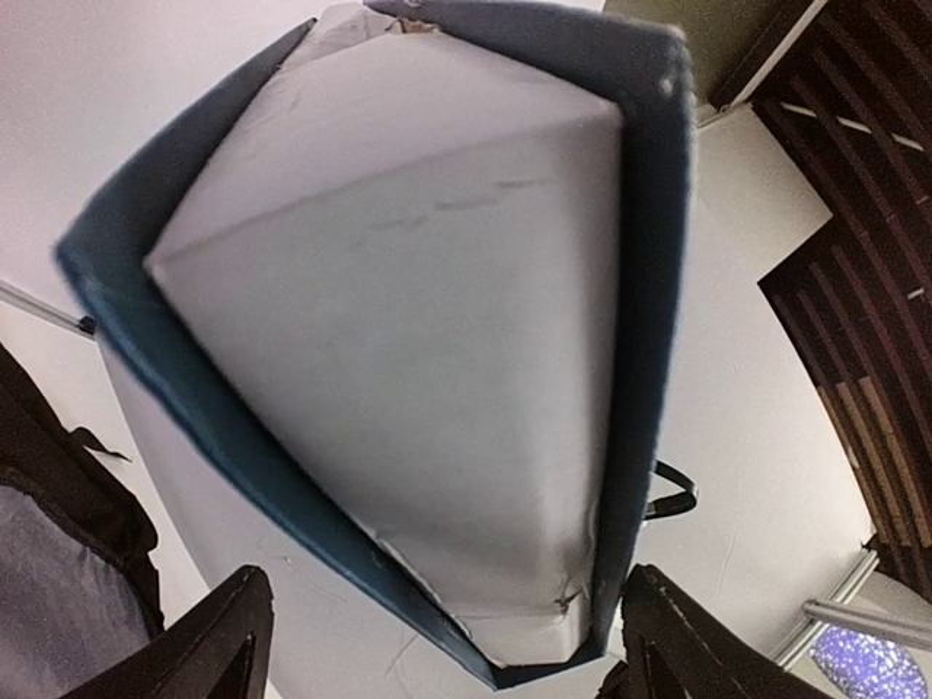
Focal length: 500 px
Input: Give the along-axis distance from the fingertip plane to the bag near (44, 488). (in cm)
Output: 10.8 cm.
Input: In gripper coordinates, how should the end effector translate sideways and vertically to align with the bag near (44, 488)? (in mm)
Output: 265 mm to the left, 100 mm down.
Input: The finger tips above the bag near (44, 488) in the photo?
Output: No.
